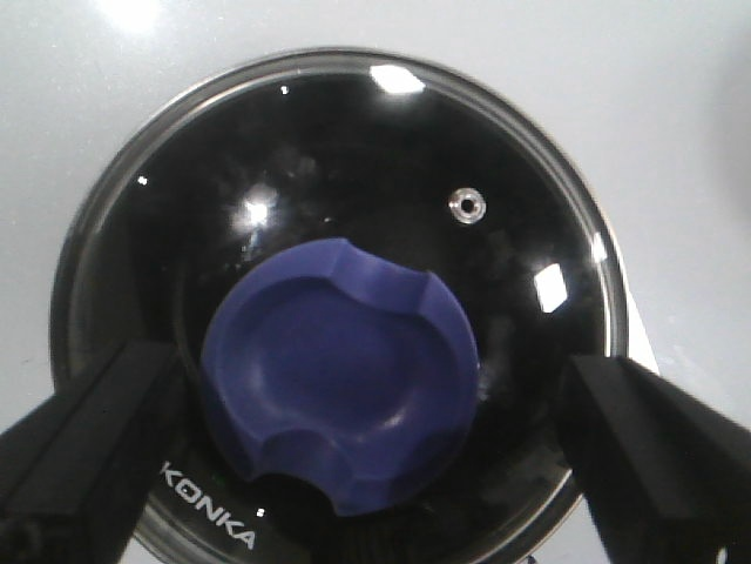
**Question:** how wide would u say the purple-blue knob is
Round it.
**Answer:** Around 0.06 meters

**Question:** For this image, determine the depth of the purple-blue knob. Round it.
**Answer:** Around 0.12 meters

